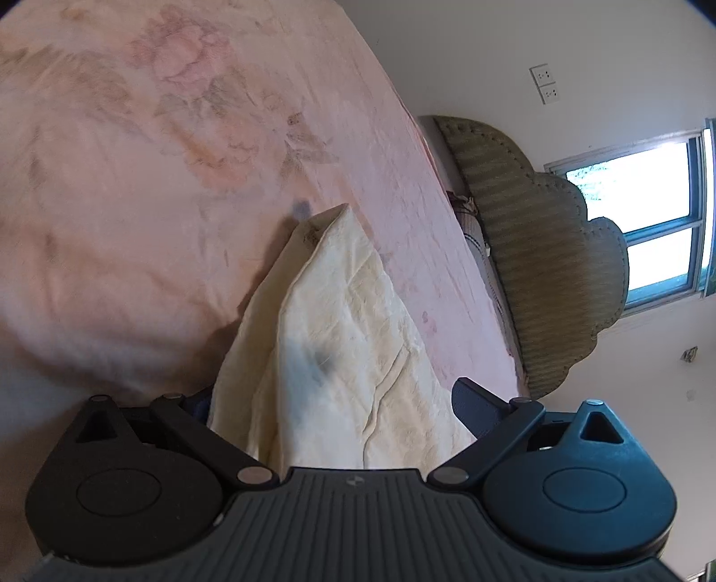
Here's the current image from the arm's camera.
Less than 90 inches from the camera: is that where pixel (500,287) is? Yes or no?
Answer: Yes
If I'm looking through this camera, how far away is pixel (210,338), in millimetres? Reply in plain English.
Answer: The estimated depth of pixel (210,338) from the camera is 124 millimetres.
